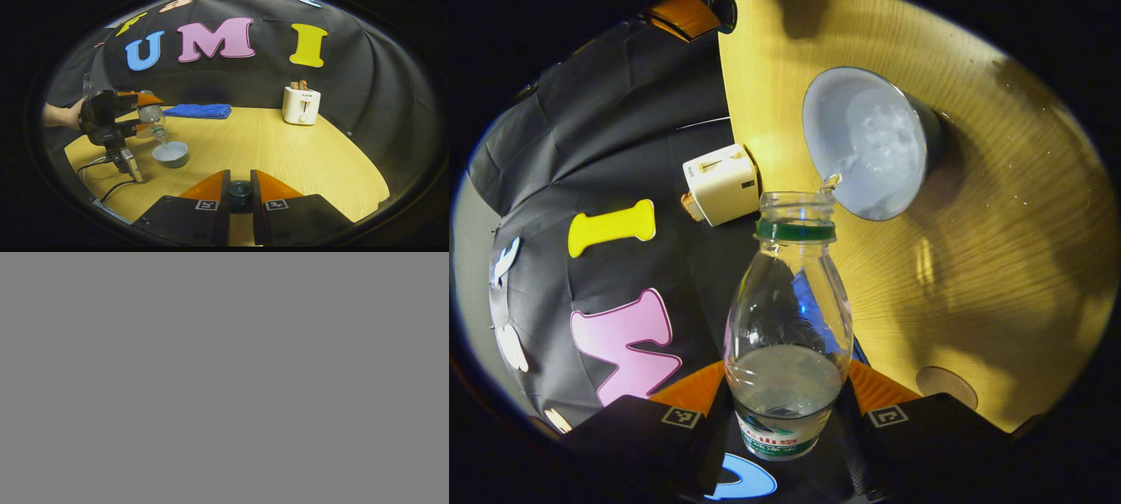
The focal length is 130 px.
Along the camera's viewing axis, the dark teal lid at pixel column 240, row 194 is ninety-five millimetres out.
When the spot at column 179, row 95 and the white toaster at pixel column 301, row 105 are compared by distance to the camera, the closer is the white toaster at pixel column 301, row 105.
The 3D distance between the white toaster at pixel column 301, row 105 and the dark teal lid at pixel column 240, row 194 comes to three hundred ninety-nine millimetres.
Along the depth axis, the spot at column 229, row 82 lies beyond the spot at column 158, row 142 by two hundred eight millimetres.
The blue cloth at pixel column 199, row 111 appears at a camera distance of five hundred seventy-seven millimetres.
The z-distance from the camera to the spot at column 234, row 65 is four hundred ninety-two millimetres.
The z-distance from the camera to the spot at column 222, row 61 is four hundred eighty-eight millimetres.
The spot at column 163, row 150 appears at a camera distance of two hundred sixty-four millimetres.
